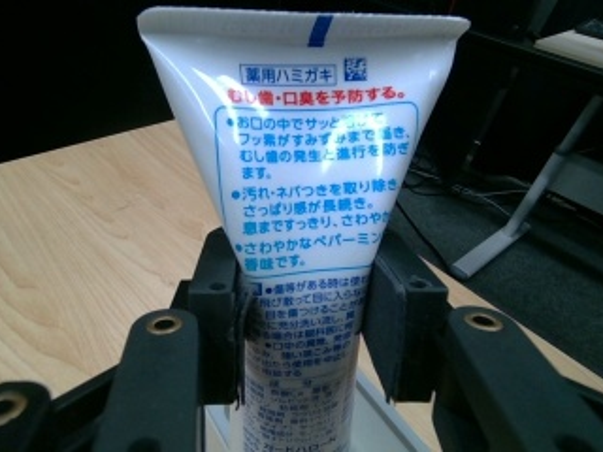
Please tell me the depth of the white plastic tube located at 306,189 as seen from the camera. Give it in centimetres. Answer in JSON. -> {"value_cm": 8.0}
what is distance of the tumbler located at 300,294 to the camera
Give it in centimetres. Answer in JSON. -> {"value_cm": null}
